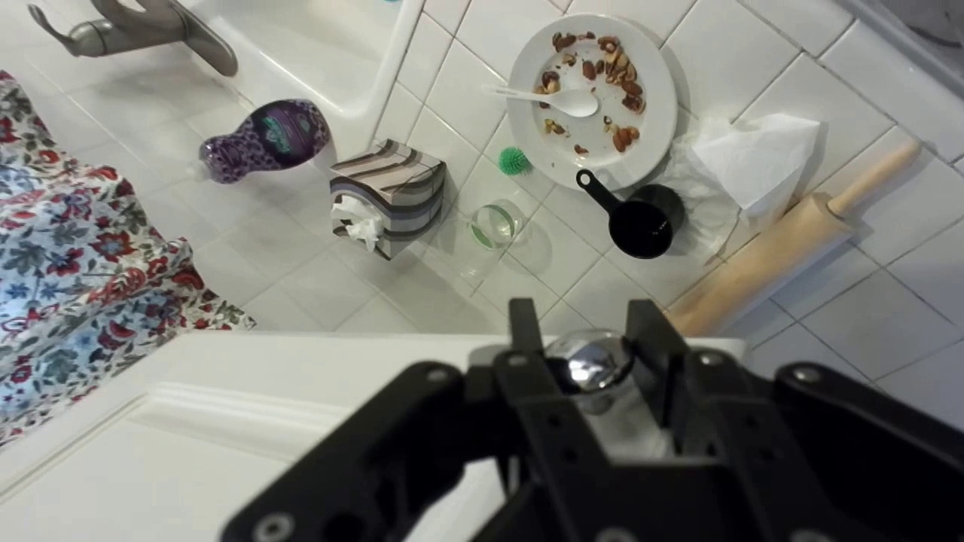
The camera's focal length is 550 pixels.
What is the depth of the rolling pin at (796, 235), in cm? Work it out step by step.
True size ~ 4.9 cm
Endpoints: (783, 218), (811, 256)
Size in pixels = sqrt((811 - 783)**2 + (256 - 218)**2) = 47 px
Distance = focal length * true size / size in pixels = 550 * 4.9 / 47 = 57.3 cm
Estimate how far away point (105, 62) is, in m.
0.93
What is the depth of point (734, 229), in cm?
65.5
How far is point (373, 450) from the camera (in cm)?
9.6
